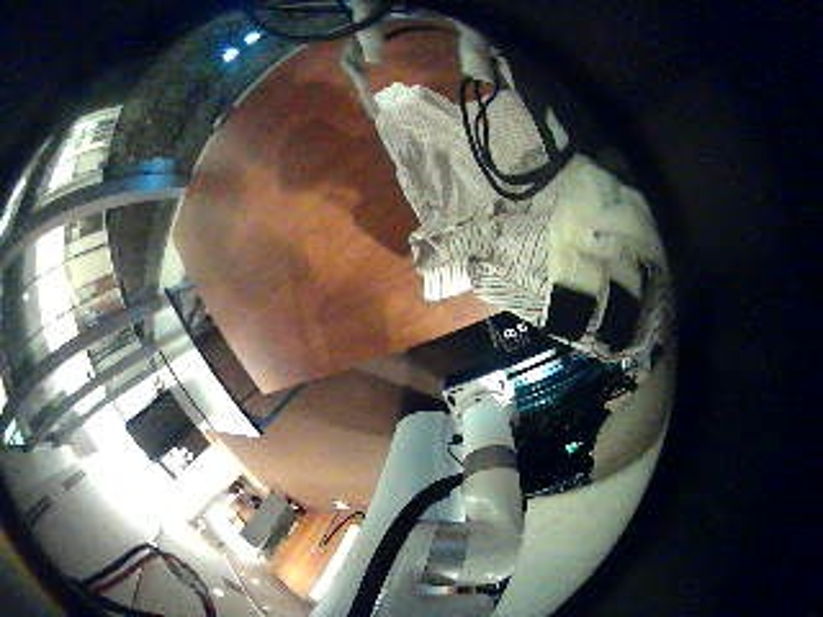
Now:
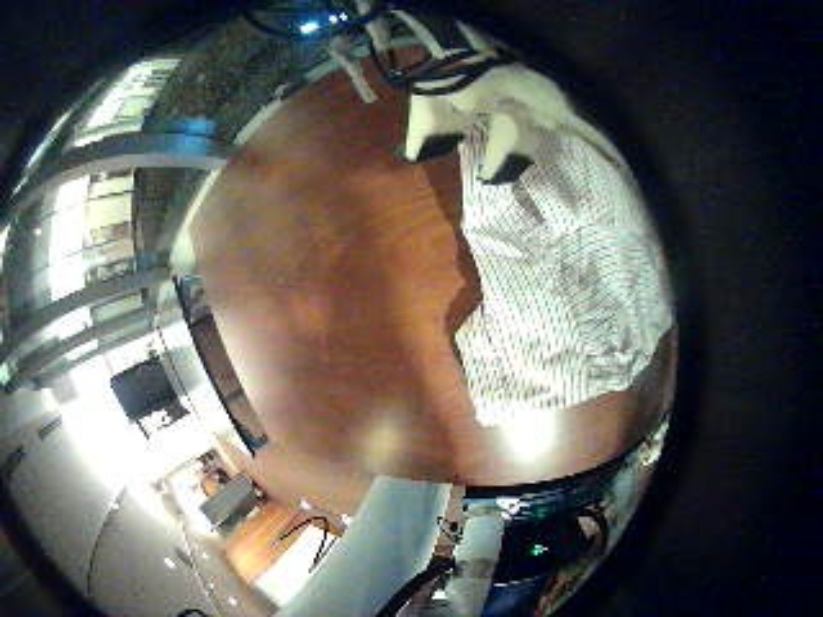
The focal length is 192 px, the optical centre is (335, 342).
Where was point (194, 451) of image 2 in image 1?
[223, 482]
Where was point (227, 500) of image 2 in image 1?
[265, 521]
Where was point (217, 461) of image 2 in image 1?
[248, 488]
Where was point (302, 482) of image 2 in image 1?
[331, 477]
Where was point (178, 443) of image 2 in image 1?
[207, 478]
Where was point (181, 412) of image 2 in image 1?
[203, 444]
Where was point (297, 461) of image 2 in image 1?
[320, 459]
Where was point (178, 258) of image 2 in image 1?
[166, 287]
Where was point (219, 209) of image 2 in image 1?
[192, 213]
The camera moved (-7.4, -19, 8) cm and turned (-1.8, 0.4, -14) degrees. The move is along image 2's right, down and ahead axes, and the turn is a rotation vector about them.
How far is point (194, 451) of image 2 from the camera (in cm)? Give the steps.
Same point in image 1: (223, 482)
Lens distortion: too large to triangulate
Depth by eye ≈ 522.5 cm
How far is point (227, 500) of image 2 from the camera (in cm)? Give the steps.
Same point in image 1: (265, 521)
Lens distortion: too large to triangulate
Depth by eye ≈ 363.4 cm
